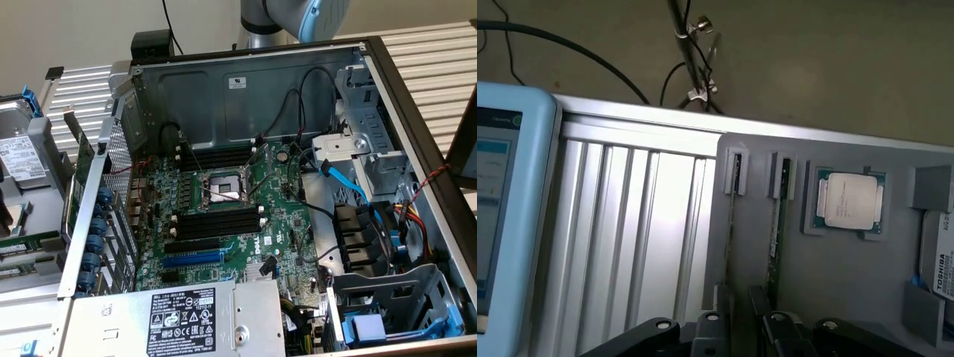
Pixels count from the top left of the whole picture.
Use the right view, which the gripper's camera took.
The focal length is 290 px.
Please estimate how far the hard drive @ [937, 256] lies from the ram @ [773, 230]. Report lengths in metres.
~0.118 metres

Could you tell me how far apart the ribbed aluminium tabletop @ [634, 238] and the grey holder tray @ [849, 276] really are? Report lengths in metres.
~0.179 metres

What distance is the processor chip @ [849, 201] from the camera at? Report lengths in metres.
~0.224 metres

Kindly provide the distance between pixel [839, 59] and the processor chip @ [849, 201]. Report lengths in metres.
~1.047 metres

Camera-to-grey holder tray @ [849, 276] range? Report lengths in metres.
~0.235 metres

